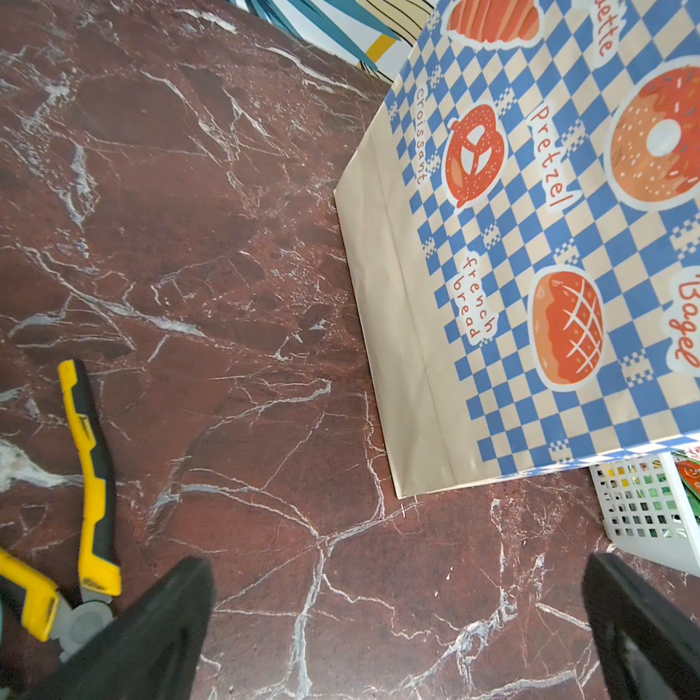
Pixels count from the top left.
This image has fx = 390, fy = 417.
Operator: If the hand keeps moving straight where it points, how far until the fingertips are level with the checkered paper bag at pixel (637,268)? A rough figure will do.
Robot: approximately 93 millimeters
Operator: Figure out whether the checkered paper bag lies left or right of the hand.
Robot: right
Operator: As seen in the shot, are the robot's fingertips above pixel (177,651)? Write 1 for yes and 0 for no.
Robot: 1
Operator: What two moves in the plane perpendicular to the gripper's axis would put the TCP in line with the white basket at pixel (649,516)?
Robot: right 226 millimeters, down 196 millimeters
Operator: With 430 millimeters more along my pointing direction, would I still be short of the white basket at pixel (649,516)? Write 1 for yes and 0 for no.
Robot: 0
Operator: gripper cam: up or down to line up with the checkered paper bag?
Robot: up
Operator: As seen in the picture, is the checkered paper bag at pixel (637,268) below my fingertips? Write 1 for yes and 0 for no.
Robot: 0
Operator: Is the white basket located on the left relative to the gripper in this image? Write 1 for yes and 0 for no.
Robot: 0
